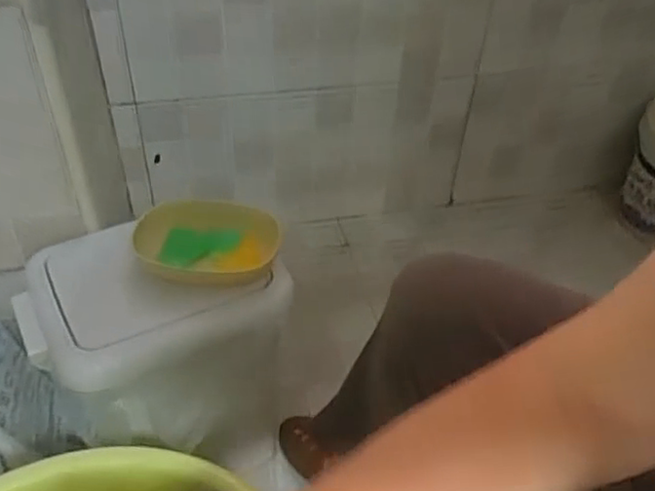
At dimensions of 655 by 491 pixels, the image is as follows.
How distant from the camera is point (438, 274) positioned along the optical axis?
542 mm

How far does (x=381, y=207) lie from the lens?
4.455 feet

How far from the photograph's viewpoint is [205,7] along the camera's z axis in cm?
97.5

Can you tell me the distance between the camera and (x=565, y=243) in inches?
56.35

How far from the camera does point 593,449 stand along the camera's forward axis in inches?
11.97

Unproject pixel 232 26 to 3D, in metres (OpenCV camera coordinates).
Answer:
(-0.153, -0.353, 1.008)

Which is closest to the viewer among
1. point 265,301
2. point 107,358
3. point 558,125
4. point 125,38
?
point 107,358

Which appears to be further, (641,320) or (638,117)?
(638,117)

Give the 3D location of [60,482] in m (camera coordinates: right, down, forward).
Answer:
(-0.218, 0.194, 0.511)

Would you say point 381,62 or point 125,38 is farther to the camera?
point 381,62

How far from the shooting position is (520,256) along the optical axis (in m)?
1.433

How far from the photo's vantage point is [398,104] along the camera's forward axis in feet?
3.915

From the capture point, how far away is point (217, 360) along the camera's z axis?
640mm

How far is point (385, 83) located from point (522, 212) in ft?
1.551

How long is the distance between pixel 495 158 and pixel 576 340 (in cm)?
103.8

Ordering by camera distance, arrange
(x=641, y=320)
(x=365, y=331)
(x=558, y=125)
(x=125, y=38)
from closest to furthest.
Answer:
(x=641, y=320)
(x=125, y=38)
(x=365, y=331)
(x=558, y=125)

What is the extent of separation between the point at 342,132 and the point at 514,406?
0.951 meters

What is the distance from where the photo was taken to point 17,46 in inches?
22.13

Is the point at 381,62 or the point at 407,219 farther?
the point at 407,219

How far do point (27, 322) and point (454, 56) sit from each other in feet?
2.823

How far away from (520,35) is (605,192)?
18.56 inches

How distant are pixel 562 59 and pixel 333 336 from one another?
27.18 inches

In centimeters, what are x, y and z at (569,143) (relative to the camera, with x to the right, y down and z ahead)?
(51.5, -21.7, 132.9)
